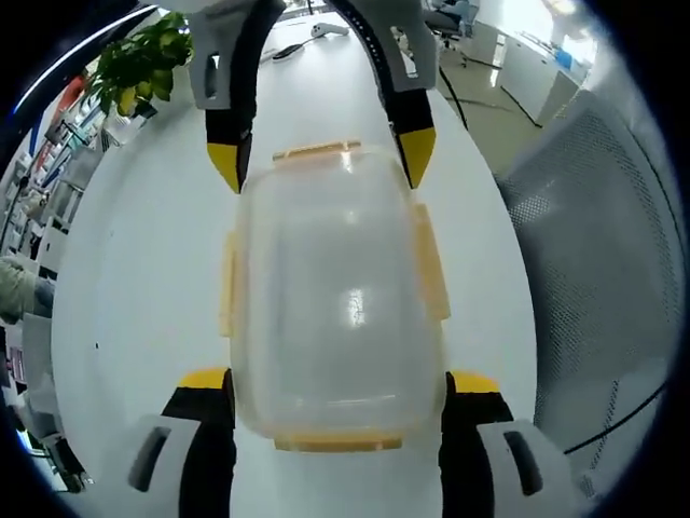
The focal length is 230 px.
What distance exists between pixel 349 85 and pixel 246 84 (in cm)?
30.1

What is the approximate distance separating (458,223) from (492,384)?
0.156 m

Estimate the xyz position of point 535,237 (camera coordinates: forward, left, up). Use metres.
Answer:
(0.187, -0.219, 0.033)

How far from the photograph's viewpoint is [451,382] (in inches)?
3.39

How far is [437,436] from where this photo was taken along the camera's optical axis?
0.137 meters

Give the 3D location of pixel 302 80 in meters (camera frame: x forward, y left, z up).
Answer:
(0.315, 0.073, 0.347)

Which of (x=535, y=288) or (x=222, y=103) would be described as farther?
(x=535, y=288)

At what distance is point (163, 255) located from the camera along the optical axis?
22.3 centimetres

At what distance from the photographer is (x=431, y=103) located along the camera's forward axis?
0.258 metres

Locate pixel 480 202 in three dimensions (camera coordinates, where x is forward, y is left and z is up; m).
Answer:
(0.198, -0.144, 0.067)

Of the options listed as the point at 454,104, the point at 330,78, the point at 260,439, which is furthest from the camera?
the point at 454,104

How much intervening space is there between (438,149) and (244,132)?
21.7 cm

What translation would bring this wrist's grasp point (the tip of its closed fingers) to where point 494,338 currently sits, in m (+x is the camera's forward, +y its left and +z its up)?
(0.033, -0.134, -0.011)

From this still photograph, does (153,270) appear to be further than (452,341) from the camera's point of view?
Yes

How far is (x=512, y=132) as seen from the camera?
4.226 feet

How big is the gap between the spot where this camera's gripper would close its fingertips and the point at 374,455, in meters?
0.109

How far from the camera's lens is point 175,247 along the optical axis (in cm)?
22.3

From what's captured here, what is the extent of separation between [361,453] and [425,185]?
25.5 centimetres

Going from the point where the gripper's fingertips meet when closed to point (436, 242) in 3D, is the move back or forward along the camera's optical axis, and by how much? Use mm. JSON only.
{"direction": "forward", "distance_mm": 65}

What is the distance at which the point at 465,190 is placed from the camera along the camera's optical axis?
0.668 feet

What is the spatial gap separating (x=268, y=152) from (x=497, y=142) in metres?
1.831

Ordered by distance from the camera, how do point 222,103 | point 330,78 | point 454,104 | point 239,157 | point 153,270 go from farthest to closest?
point 454,104 > point 330,78 > point 153,270 > point 239,157 > point 222,103

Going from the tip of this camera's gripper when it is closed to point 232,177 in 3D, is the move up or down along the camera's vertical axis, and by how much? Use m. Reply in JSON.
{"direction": "up", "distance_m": 0.106}

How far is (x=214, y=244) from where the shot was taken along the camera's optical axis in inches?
8.46

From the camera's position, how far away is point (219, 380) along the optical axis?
81 mm

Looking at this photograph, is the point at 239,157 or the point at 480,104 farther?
the point at 480,104

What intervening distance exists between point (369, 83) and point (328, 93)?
0.074 meters
